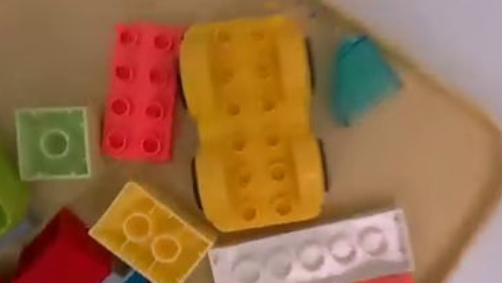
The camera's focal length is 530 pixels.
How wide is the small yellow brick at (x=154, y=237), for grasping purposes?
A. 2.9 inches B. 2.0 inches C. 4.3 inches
B
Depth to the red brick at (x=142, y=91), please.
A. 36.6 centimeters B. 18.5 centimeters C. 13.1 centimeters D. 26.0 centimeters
D
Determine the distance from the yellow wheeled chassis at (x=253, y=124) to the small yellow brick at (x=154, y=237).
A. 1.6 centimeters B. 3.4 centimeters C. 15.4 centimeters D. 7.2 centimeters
D
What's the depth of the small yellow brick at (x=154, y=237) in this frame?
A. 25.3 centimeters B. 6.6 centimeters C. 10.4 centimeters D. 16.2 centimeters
A
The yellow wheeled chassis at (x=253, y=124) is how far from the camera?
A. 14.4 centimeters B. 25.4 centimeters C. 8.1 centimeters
B
